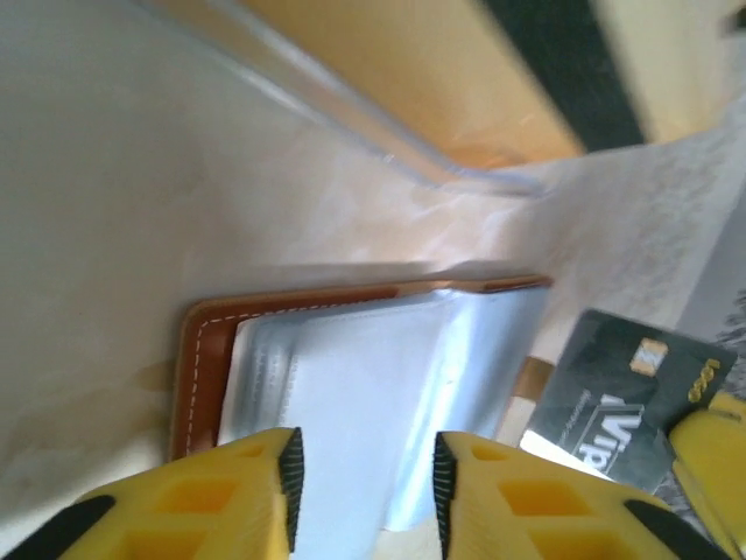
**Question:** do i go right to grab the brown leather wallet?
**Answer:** No.

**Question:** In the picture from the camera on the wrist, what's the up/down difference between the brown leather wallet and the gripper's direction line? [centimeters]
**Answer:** The brown leather wallet is 2.8 centimeters up.

